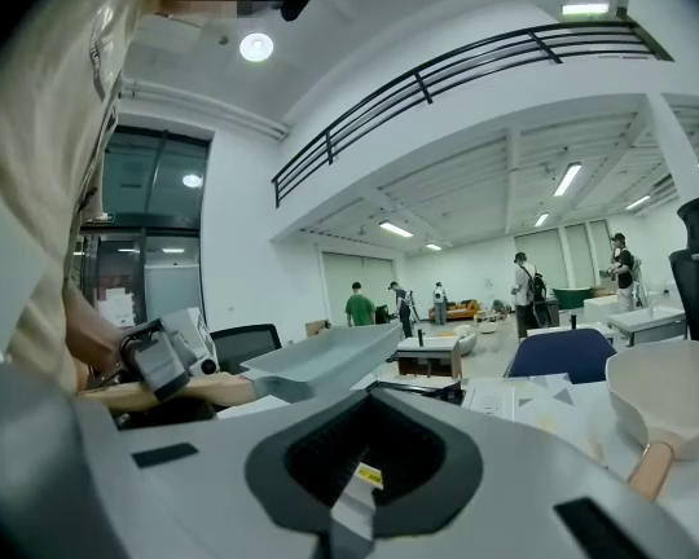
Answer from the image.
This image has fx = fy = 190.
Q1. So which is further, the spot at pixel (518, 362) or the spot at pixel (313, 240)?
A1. spot at pixel (313, 240)

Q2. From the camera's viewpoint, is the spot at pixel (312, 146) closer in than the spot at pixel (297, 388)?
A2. No.

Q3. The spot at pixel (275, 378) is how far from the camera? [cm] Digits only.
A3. 17.9

